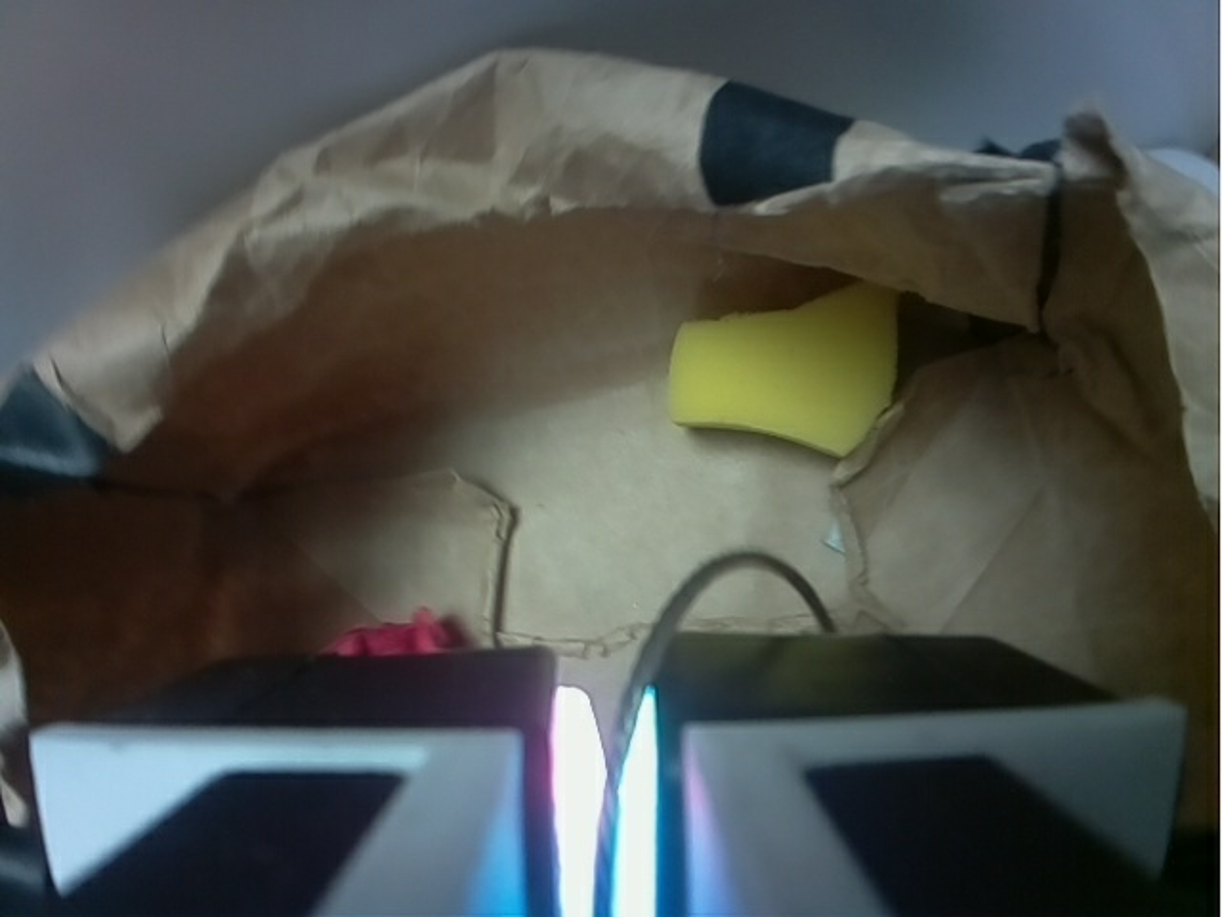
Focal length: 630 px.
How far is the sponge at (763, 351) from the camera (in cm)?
14.6
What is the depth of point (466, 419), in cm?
19.8
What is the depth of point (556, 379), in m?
0.190
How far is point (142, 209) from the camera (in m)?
0.254
